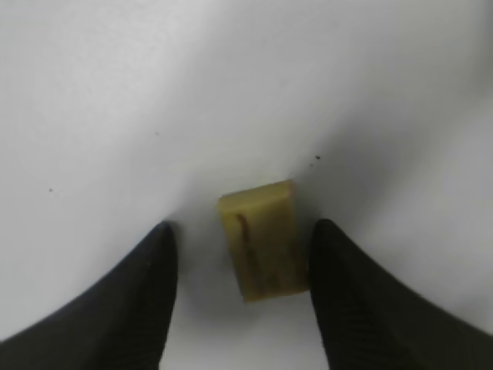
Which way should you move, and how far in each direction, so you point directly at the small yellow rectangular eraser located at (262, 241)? right 0.5 centimetres; up 1.0 centimetres
